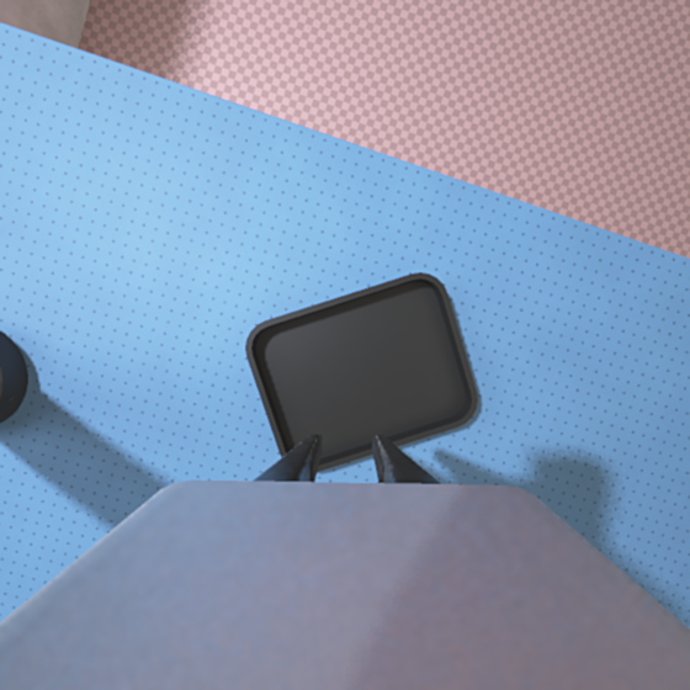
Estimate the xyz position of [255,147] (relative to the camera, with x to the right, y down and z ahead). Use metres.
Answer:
(-0.072, -0.159, 0.215)

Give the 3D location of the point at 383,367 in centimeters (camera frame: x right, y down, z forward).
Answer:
(3.2, 1.9, 22.3)

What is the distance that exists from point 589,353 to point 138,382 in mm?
382

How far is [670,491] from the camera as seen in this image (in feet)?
0.78

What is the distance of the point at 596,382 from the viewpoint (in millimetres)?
230

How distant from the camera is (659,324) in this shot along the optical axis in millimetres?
228

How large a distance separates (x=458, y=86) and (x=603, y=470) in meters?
1.06

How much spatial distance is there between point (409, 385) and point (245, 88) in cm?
104.5

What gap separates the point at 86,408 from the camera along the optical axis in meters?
0.22

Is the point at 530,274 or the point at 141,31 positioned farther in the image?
the point at 141,31

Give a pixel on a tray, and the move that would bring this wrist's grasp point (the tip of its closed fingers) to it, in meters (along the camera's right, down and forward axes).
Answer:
(364, 370), offset (0.015, -0.032, 0.078)

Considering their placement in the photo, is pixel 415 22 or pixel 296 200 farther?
pixel 415 22

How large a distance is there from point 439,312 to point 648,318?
180 mm

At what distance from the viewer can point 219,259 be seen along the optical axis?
0.720 ft

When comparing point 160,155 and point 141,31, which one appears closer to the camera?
point 160,155

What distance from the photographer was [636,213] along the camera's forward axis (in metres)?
0.84

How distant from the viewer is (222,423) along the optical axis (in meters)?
0.23

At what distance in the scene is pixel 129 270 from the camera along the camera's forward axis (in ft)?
0.72
